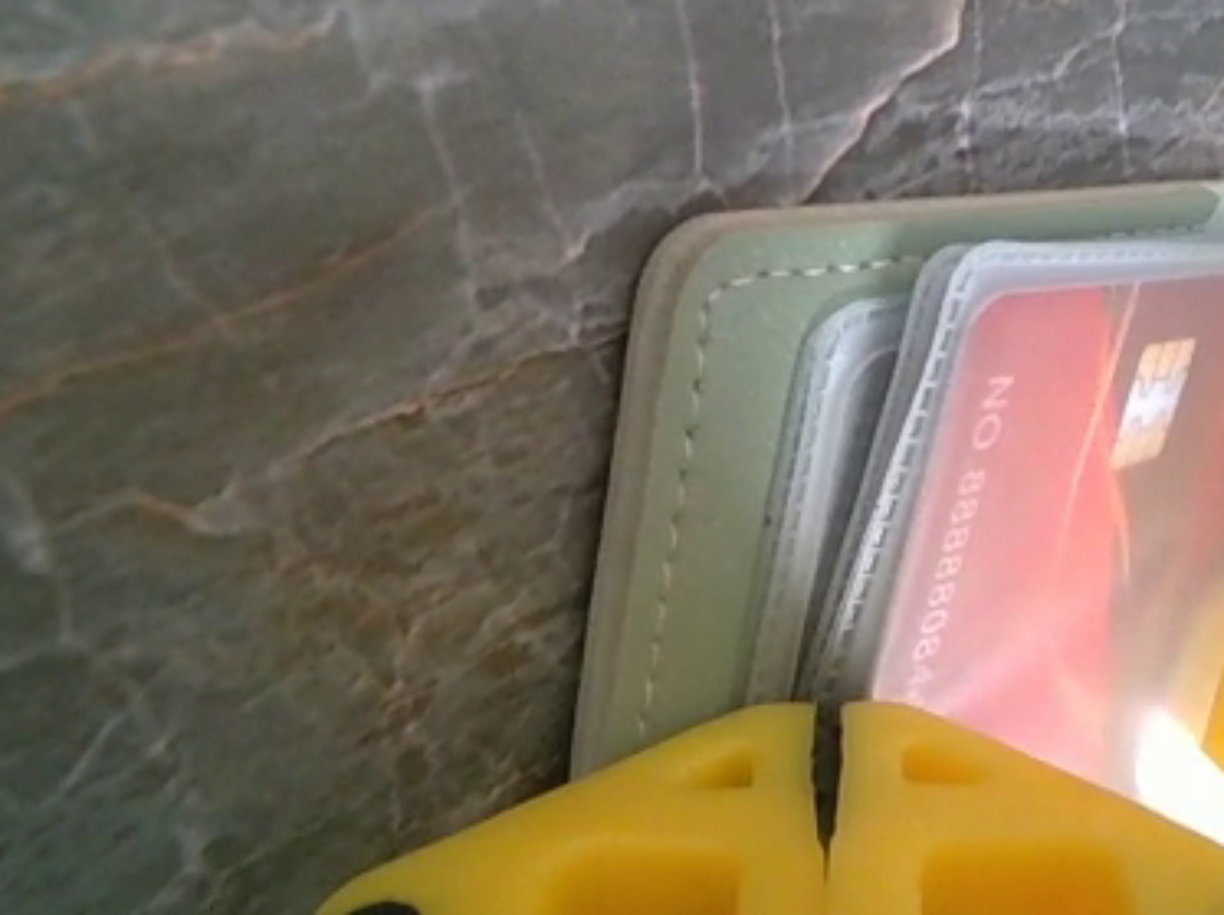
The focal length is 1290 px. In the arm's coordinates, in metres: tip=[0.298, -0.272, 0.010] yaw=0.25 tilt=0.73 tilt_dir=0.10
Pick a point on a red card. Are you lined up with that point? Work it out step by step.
Red card: pixel (1084, 487)
Spot straight below the gripper: (753, 703)
Offset right in the image: about 0.028 m
Offset up in the image: about 0.010 m
Image right, in the arm's axes = (cos(yaw), sin(yaw)) = (cos(0.25), sin(0.25)) = (0.969, 0.247)
Image up, in the arm's axes = (-sin(yaw), cos(yaw)) = (-0.247, 0.969)
Move = offset right * image right + offset up * image up = 0.028 * (0.969, 0.247) + 0.010 * (-0.247, 0.969) = (0.025, 0.017) m
New position = tip + move = (0.298, -0.272) + (0.025, 0.017) = (0.323, -0.255) m
Length of the move = sqrt(0.025^2 + 0.017^2) = 0.030 m
Lined up (within 0.02 m)? 0.030 >= 0.02, so no
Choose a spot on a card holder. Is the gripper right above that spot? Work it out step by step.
Card holder: pixel (726, 450)
Spot straight below the gripper: (753, 703)
Offset right in the image: about -0.001 m
Offset up in the image: about 0.027 m
Image right, in the arm's axes = (cos(yaw), sin(yaw)) = (cos(0.25), sin(0.25)) = (0.969, 0.247)
Image up, in the arm's axes = (-sin(yaw), cos(yaw)) = (-0.247, 0.969)
Move = offset right * image right + offset up * image up = -0.001 * (0.969, 0.247) + 0.027 * (-0.247, 0.969) = (-0.008, 0.026) m
New position = tip + move = (0.298, -0.272) + (-0.008, 0.026) = (0.290, -0.246) m
Length of the move = sqrt((-0.008)^2 + 0.026^2) = 0.027 m
Lined up (within 0.02 m)? 0.027 >= 0.02, so no
